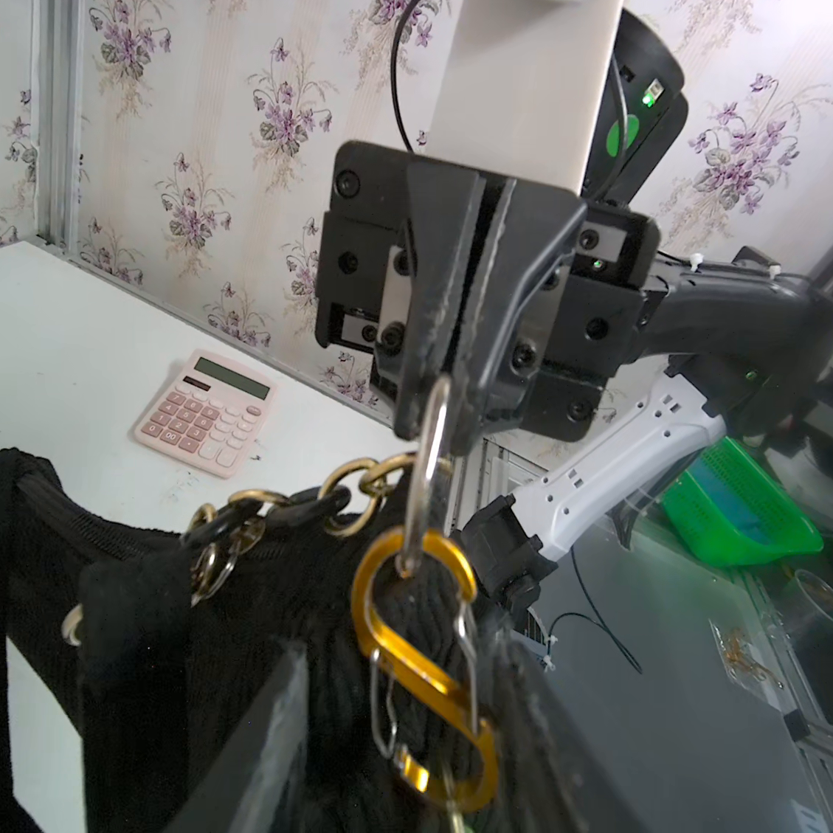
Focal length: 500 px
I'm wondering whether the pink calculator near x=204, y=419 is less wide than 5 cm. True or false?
false
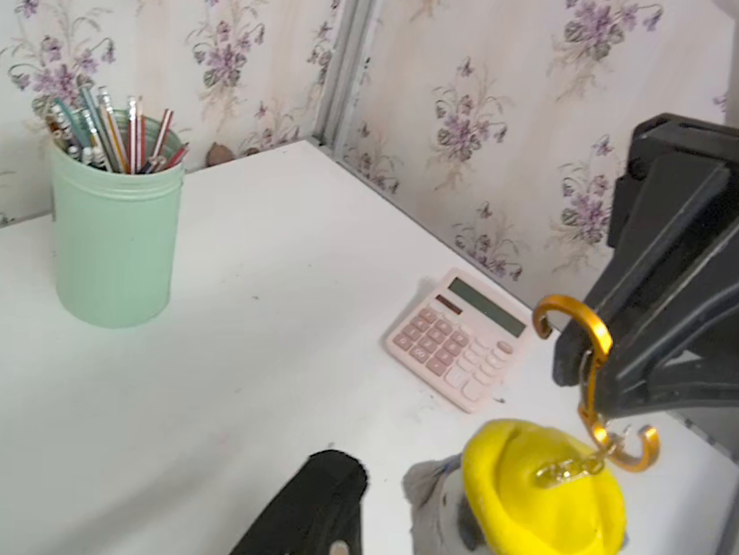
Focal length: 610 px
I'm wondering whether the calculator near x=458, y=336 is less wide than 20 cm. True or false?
true
